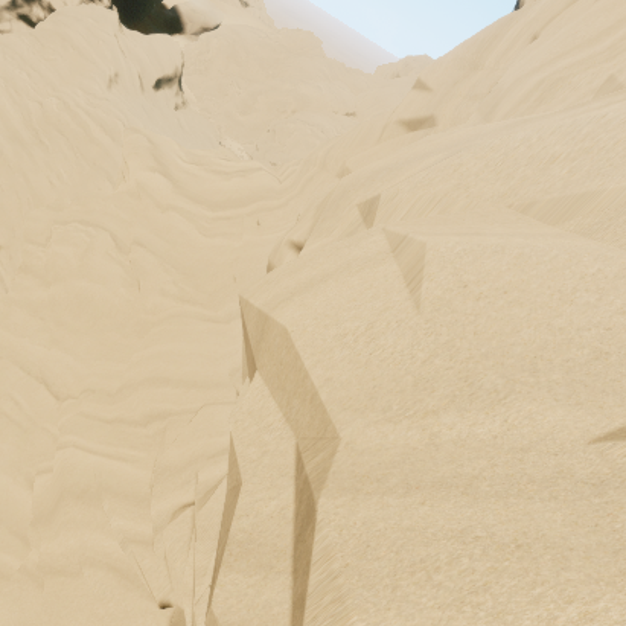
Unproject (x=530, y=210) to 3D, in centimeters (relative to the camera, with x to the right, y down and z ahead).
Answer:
(127, -63, 304)

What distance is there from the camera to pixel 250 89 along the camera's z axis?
66191 millimetres

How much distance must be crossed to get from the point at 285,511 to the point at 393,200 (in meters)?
2.55

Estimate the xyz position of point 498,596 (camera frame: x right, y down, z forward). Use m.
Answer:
(0.48, 0.75, 1.50)

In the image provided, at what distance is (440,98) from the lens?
938 centimetres

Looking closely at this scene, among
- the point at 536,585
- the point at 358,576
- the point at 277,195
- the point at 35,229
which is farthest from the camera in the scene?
the point at 35,229

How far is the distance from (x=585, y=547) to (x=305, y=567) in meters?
1.02

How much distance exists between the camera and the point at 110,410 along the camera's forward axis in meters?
10.7

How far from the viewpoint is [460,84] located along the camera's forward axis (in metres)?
9.06

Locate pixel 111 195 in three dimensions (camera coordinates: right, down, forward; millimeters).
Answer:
(-7160, -4174, 16164)

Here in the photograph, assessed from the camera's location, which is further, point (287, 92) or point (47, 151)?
point (287, 92)

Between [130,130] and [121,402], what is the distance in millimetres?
10904

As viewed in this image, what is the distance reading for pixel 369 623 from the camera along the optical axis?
1.67m

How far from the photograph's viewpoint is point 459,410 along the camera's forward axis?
6.77 ft

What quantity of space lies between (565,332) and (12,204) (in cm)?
3526

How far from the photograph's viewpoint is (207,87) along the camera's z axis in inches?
2760

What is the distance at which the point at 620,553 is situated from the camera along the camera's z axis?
4.71 ft

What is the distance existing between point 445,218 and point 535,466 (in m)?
1.89

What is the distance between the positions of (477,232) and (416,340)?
2.80 ft

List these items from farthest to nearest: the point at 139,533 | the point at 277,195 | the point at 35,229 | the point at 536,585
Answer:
1. the point at 35,229
2. the point at 277,195
3. the point at 139,533
4. the point at 536,585

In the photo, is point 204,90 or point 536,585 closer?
point 536,585

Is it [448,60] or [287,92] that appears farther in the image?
[287,92]

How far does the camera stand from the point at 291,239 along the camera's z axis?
6.23 metres
